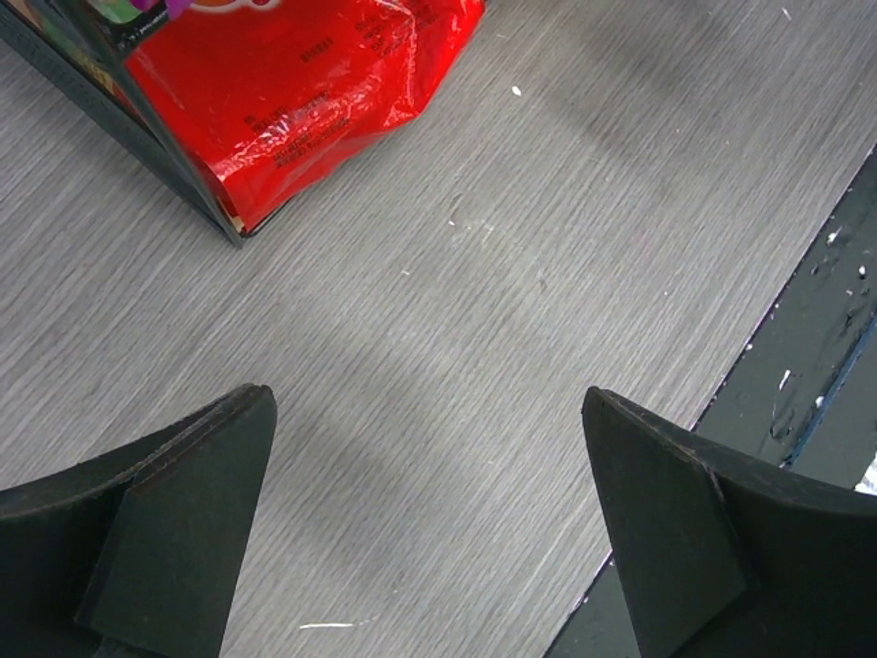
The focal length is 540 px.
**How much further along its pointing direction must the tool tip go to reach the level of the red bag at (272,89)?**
Roughly 102 millimetres.

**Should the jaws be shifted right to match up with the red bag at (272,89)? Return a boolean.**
False

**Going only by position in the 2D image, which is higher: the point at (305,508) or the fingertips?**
The fingertips.

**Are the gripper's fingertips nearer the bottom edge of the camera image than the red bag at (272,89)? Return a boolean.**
True.

